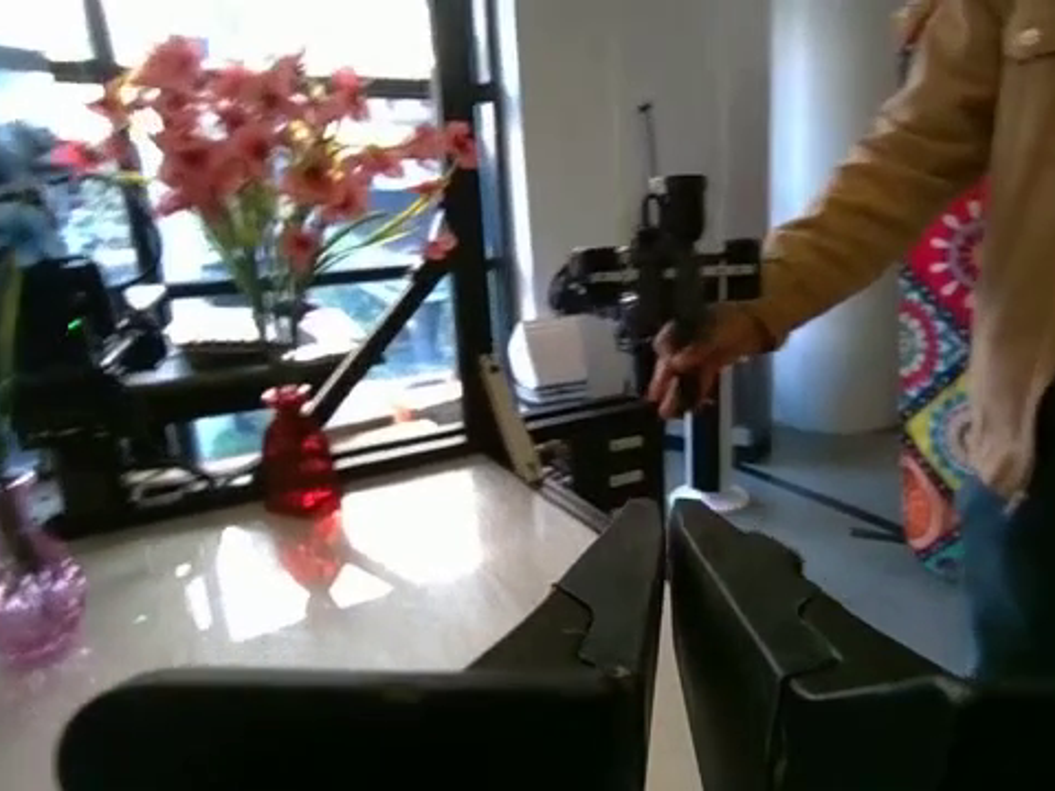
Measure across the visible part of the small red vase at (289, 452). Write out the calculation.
Physical span ≈ 6.0 cm
Edge pixels: (263, 458), (328, 445)
Span in the image = sqrt((328 - 263)^2 + (458 - 445)^2) = 66 px
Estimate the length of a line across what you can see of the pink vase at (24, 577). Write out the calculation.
Physical span ≈ 11.8 cm
Edge pixels: (19, 669), (31, 478)
Span in the image = sqrt((31 - 19)^2 + (669 - 478)^2) = 191 px
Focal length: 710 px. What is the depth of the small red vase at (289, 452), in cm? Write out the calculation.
Depth = focal length * physical span / span in the image = 710 * 6.0 / 66 = 64.5 cm
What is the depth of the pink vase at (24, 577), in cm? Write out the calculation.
Depth = focal length * physical span / span in the image = 710 * 11.8 / 191 = 43.9 cm
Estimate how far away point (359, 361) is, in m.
0.720
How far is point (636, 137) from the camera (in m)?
3.154
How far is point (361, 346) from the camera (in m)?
0.723
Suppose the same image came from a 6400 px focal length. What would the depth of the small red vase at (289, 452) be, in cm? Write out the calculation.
Depth = focal length * physical span / span in the image = 6400 * 6.0 / 66 = 581.8 cm
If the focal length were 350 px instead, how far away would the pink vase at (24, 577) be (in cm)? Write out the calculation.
Depth = focal length * physical span / span in the image = 350 * 11.8 / 191 = 21.6 cm
